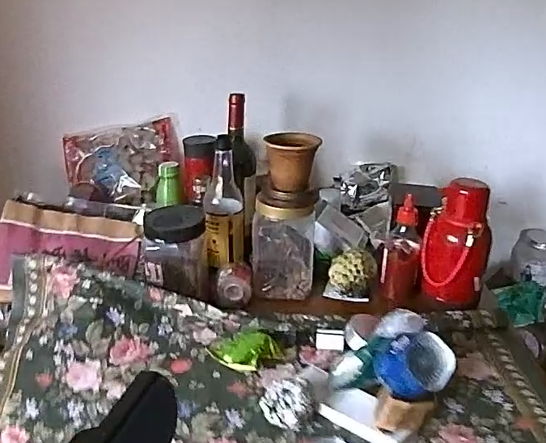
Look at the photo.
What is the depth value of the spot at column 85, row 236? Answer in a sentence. From the lens, the spot at column 85, row 236 is about 77 centimeters away.
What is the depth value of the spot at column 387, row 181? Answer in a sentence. From the lens, the spot at column 387, row 181 is about 98 centimeters away.
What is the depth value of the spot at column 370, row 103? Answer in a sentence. From the lens, the spot at column 370, row 103 is about 96 centimeters away.
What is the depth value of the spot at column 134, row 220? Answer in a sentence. From the lens, the spot at column 134, row 220 is about 81 centimeters away.
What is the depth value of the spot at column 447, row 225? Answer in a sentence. From the lens, the spot at column 447, row 225 is about 70 centimeters away.
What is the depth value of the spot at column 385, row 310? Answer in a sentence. From the lens, the spot at column 385, row 310 is about 74 centimeters away.
